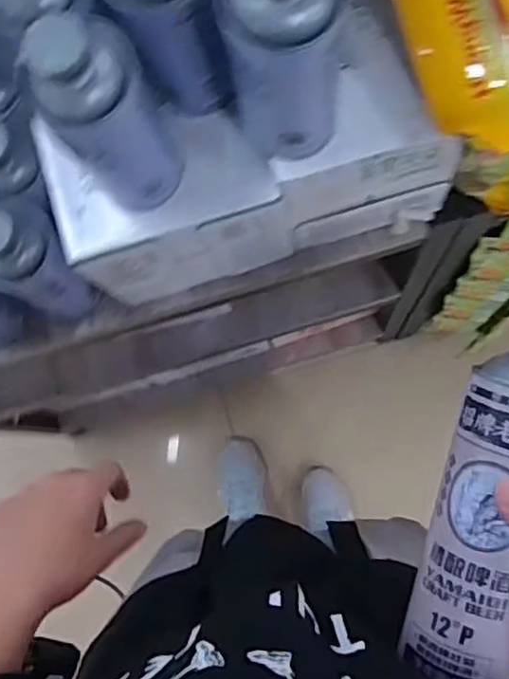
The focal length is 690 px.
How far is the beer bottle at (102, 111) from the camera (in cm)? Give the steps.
Endpoints: (54, 13), (144, 212)
Actual span ~ 16.9 cm
Span in the image = sqrt((144 - 54)**2 + (212 - 13)**2) = 218 px
Distance from the camera = focal length * actual span / span in the image = 690 * 16.9 / 218 = 53.5 cm
